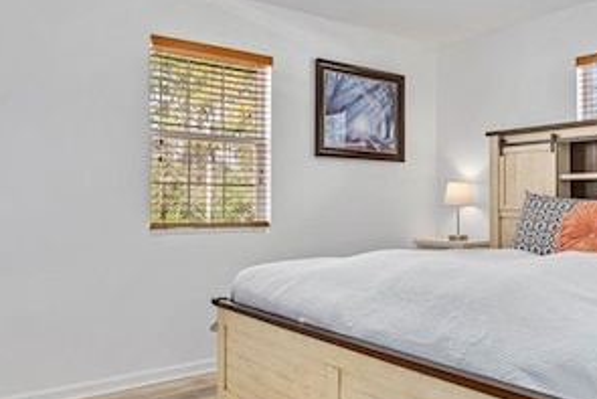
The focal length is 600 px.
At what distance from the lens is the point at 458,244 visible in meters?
4.41

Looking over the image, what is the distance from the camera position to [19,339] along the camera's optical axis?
339 cm

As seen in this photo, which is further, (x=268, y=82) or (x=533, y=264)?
(x=268, y=82)

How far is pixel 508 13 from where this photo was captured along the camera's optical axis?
428 cm

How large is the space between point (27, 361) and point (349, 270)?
1982 millimetres

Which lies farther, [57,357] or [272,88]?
[272,88]

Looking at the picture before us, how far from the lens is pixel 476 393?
5.36 ft

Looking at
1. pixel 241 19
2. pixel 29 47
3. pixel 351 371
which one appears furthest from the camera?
pixel 241 19

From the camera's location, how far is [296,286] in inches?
102

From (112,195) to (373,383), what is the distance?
222 cm

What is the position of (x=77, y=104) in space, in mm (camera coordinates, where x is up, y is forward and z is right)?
(533, 3592, -1223)

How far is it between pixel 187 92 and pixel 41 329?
1.64 metres

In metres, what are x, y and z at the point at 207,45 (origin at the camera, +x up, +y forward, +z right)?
(0.99, 4.02, -0.57)

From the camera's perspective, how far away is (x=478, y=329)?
1738 mm

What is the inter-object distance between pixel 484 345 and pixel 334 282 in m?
0.84

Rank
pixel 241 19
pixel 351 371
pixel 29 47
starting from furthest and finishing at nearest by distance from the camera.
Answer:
pixel 241 19 → pixel 29 47 → pixel 351 371

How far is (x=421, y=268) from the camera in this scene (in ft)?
7.01

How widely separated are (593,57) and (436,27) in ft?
4.14

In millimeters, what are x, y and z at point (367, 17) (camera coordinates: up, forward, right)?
(1359, 4504, 534)

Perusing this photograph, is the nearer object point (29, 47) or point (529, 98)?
point (29, 47)

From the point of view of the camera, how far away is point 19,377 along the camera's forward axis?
3.39m

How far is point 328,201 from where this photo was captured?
458 cm

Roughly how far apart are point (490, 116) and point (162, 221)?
2658 mm
